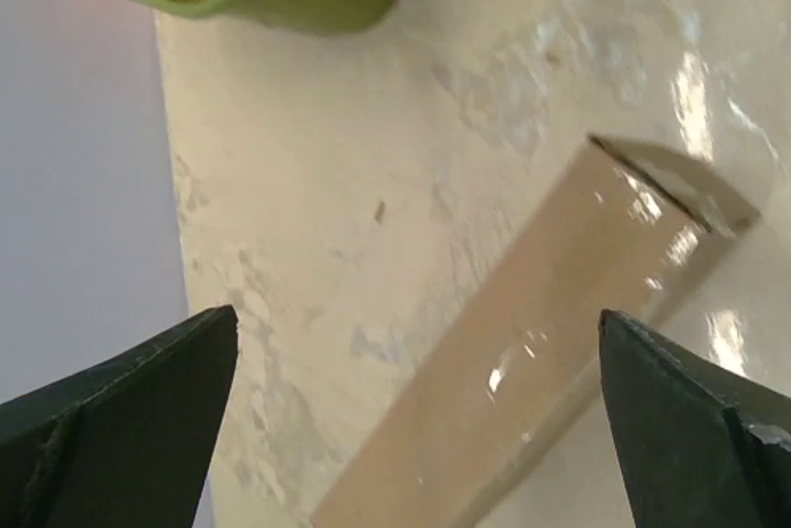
### How far is it from the fingertips to the box located at (631, 229)?
A: 0.201 metres
B: 0.121 metres
C: 0.073 metres
B: 0.121 metres

